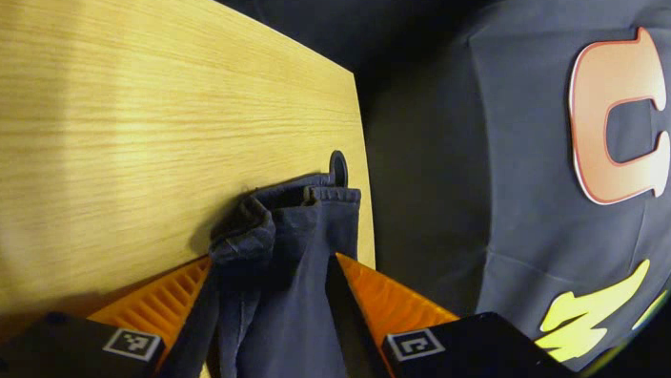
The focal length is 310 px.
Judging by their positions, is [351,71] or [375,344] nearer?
[375,344]

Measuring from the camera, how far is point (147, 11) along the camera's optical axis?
95mm

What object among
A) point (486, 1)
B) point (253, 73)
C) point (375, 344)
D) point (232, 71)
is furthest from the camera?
point (486, 1)

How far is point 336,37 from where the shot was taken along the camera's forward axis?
1.350 feet

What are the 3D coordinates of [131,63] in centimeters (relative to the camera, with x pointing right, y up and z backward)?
(-8.1, 5.5, -9.2)

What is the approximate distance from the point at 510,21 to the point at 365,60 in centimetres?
23.2

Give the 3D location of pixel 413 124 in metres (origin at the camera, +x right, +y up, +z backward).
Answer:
(0.109, 0.096, -0.401)

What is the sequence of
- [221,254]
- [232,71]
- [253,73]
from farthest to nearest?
[253,73], [232,71], [221,254]

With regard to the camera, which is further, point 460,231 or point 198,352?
point 460,231

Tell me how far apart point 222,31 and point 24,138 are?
0.134 m

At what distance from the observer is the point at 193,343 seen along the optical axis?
8.5cm

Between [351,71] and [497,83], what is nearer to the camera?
[497,83]

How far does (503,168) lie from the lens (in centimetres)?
36.8

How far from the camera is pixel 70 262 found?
71mm

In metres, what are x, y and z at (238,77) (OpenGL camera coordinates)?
(-0.057, 0.075, -0.163)

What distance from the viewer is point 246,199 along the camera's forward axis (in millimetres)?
162

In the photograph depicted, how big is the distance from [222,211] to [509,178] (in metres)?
0.369

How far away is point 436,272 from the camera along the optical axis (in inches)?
17.01

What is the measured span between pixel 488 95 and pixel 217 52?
0.346 metres

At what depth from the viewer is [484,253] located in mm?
397

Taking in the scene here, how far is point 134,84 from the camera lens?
0.095 meters

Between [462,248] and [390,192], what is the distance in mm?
144

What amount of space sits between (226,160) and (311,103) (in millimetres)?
138
